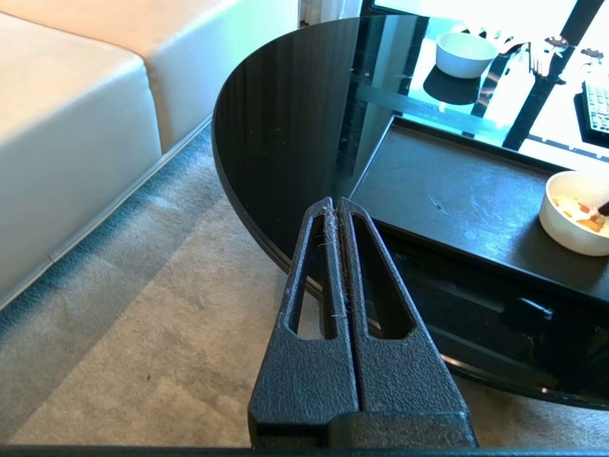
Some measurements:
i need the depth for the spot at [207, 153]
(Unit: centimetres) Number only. 129.2
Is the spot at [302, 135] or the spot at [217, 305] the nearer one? spot at [302, 135]
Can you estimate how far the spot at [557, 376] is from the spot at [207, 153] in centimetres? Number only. 111.5
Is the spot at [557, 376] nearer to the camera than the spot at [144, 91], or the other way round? spot at [557, 376]
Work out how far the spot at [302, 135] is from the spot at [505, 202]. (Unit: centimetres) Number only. 30.5
